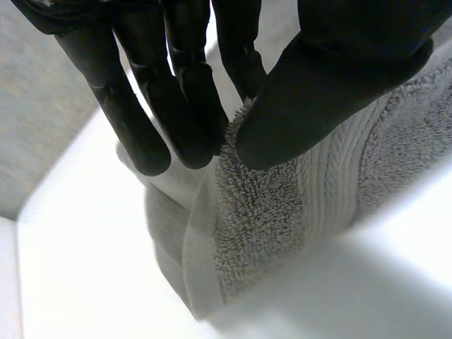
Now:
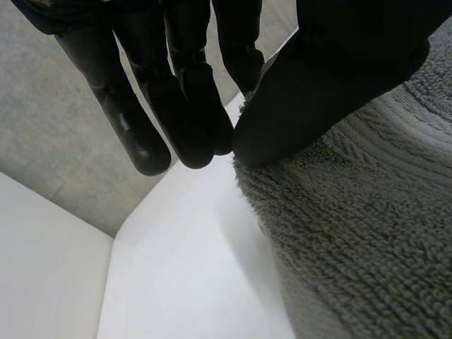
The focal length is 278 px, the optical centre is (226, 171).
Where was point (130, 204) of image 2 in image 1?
[27, 188]
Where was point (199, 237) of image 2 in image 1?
[96, 201]
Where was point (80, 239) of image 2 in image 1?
out of view
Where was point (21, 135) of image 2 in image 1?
out of view
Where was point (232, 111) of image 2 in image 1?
hidden
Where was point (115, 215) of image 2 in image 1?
[12, 200]
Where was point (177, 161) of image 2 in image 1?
[70, 145]
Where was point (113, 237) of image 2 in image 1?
[14, 221]
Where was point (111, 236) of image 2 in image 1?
[12, 221]
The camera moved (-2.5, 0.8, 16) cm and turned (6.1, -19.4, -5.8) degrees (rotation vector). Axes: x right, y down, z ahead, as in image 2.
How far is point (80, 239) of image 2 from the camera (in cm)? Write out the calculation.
Same point in image 1: out of view, so can't triangulate
Depth by eye ≈ 49.2 cm
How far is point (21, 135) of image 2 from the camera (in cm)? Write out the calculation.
Same point in image 1: out of view, so can't triangulate
Depth by eye ≈ 48.5 cm
